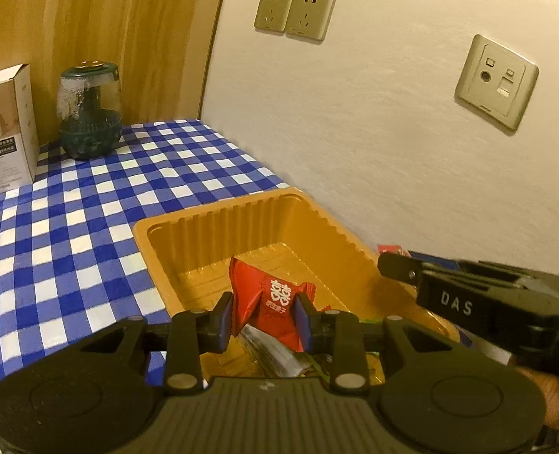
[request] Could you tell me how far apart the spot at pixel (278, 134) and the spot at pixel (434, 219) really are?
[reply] About 11.8 inches
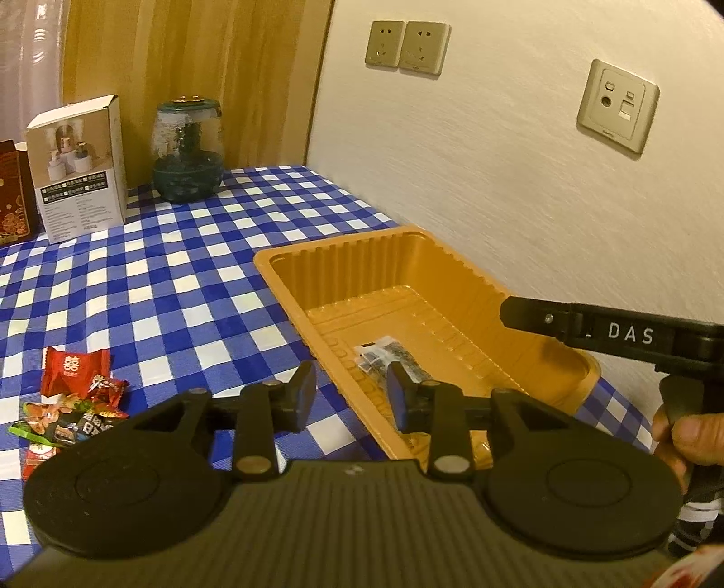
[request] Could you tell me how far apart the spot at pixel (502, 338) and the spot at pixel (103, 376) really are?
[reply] About 14.7 inches
